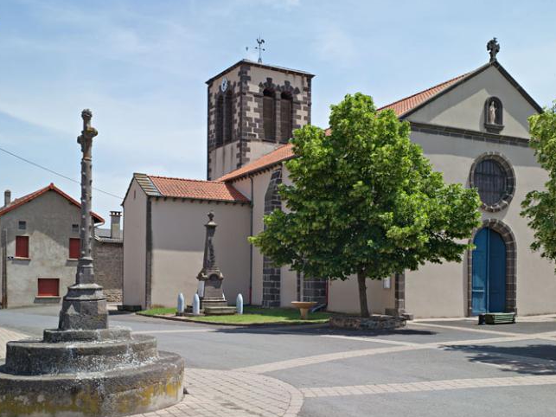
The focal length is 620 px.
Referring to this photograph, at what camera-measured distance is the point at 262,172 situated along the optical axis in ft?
98.7

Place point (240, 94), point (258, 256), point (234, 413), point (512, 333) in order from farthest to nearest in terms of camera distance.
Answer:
1. point (240, 94)
2. point (258, 256)
3. point (512, 333)
4. point (234, 413)

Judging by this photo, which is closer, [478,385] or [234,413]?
[234,413]

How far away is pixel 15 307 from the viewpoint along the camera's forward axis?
37.8 meters

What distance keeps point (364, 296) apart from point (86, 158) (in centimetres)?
1296

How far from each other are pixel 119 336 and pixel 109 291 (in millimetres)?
34495

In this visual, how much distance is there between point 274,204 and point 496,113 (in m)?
10.2

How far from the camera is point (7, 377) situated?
722 centimetres

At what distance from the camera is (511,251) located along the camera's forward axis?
2559 cm

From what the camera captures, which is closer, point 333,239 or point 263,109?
point 333,239

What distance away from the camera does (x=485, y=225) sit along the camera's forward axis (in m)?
25.2

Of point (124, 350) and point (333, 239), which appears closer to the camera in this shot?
point (124, 350)

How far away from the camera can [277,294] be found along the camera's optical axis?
2877 cm

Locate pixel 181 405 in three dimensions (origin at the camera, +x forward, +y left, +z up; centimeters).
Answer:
(789, 123, -250)

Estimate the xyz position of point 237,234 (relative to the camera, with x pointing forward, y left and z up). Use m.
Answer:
(30.78, 2.01, -1.30)

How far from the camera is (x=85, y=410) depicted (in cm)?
708

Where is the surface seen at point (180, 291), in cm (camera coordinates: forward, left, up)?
(2885, 454, -387)

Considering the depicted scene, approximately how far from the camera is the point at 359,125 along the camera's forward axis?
1897 cm

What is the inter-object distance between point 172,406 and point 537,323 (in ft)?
58.3

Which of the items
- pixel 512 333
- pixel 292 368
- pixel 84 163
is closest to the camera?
pixel 84 163

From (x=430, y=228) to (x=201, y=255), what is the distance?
13888mm

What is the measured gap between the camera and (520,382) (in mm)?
9899

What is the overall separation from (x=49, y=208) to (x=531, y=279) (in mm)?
29147
